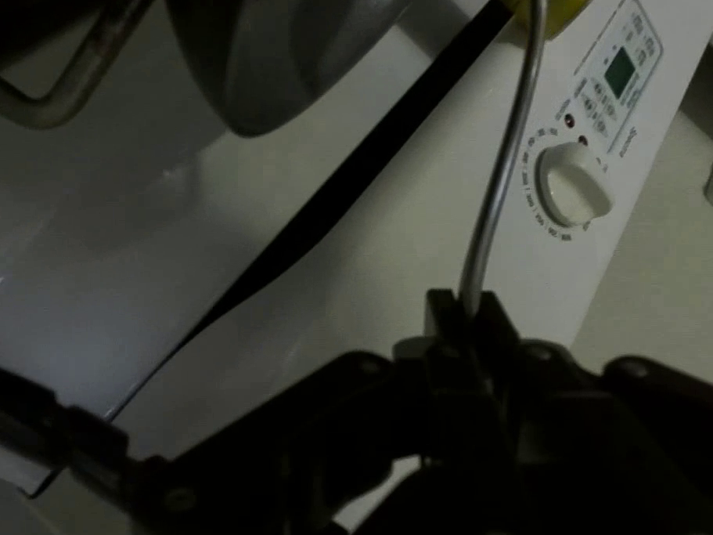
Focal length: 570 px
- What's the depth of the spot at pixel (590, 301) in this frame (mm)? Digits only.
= 354
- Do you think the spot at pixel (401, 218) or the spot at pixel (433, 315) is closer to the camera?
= spot at pixel (433, 315)
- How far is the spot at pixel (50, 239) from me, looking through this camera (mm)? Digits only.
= 232
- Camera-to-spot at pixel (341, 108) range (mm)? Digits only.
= 335
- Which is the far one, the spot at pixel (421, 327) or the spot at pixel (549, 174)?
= spot at pixel (549, 174)
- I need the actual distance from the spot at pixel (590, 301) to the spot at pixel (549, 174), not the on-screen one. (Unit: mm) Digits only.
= 84
